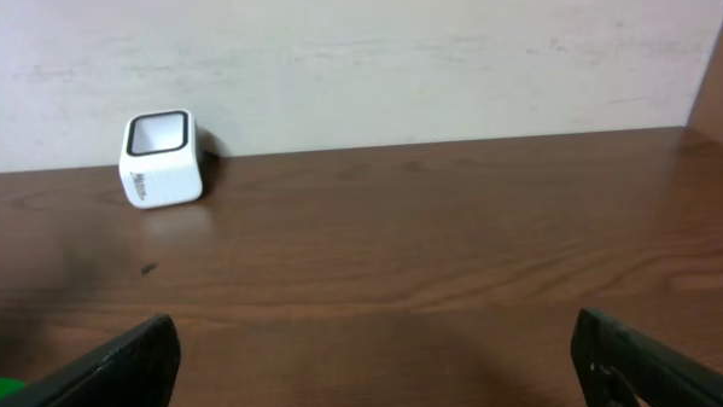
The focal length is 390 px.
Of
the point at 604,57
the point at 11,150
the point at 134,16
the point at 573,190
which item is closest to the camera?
the point at 573,190

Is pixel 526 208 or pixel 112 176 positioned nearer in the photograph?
pixel 526 208

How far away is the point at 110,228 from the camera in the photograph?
0.451 meters

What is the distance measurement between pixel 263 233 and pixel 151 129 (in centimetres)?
22.5

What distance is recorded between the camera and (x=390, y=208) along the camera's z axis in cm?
45.1

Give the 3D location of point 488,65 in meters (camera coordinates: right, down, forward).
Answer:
(0.180, -0.195, 0.551)

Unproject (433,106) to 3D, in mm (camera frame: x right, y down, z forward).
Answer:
(108, -143, 579)

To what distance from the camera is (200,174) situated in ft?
1.655

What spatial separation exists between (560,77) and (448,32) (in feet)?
0.601

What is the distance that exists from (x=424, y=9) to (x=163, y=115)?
0.372m

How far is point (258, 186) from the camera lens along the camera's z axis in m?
0.519

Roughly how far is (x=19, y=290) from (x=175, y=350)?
39.2 cm

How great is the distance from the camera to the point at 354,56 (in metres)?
0.539

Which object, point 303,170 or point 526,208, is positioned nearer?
point 526,208

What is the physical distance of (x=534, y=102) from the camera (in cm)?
58.1

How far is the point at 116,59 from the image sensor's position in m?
0.533

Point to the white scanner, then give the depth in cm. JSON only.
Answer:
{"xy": [162, 157], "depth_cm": 46.6}

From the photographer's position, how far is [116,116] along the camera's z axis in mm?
573
